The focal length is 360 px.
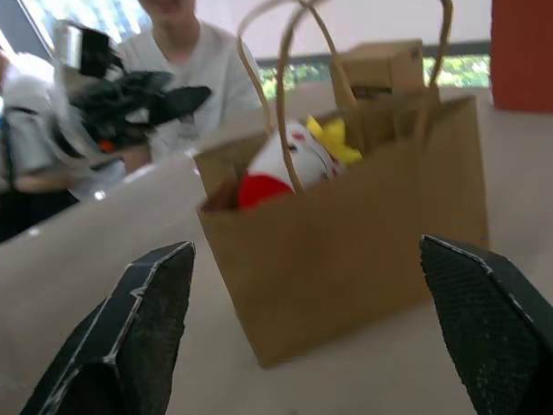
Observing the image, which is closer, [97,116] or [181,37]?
[97,116]

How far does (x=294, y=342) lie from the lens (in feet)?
0.838

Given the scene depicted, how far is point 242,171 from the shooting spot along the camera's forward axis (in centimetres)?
29.3

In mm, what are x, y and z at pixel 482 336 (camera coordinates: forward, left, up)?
(72, -42, -26)

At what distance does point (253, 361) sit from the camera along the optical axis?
26.2 centimetres

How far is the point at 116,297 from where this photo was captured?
67 millimetres

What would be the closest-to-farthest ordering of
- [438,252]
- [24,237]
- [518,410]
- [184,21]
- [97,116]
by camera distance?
[518,410]
[438,252]
[97,116]
[24,237]
[184,21]

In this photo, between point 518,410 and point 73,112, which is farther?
point 73,112

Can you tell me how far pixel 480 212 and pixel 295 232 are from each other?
0.458 feet

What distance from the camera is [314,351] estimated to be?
0.256 meters

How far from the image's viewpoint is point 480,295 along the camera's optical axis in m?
0.073

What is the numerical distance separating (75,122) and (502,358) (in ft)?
1.199

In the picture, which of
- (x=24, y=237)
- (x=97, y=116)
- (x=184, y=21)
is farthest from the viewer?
(x=184, y=21)

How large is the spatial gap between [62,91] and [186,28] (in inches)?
25.87

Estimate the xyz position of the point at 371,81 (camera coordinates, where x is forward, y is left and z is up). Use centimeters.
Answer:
(64.7, -17.1, 22.8)

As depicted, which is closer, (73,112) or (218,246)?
(218,246)

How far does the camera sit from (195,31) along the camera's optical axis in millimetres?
917

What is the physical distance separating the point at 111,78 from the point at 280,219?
23.2 centimetres

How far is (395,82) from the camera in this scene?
61.6cm

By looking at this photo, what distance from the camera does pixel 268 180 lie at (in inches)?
9.26

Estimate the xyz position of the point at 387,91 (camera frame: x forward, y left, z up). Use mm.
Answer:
(623, -193, 203)

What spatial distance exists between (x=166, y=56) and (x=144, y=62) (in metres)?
0.058
